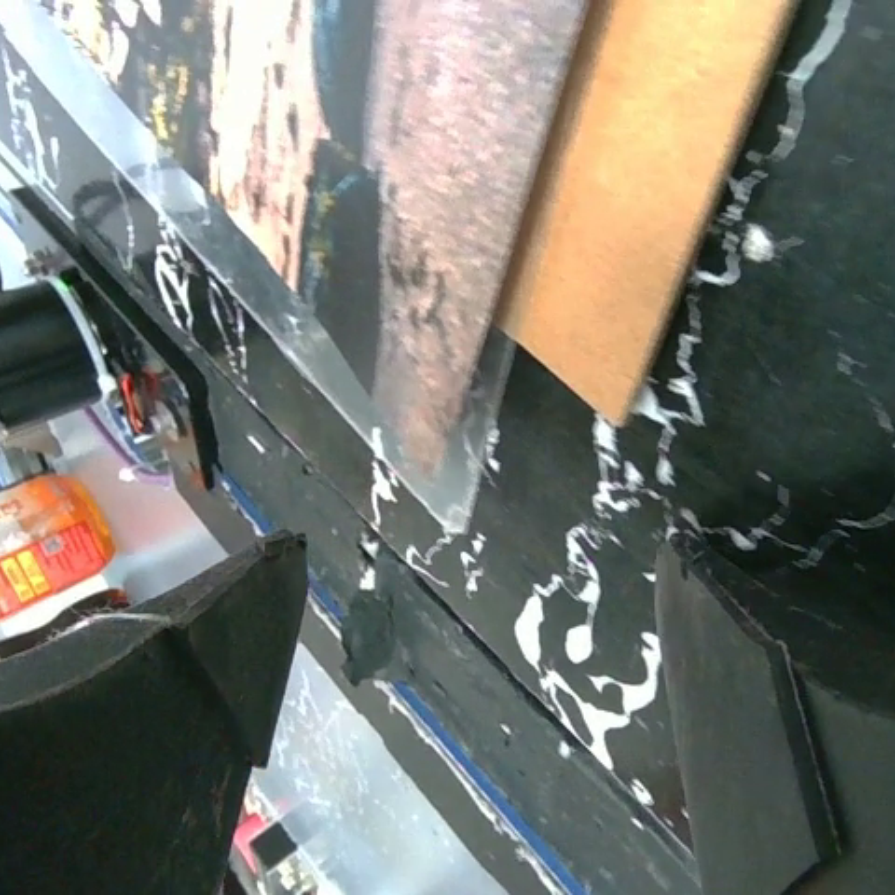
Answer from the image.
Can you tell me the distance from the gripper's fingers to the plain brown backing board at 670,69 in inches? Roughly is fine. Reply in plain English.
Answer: Distance from the fingertips to the plain brown backing board at 670,69: 3 inches.
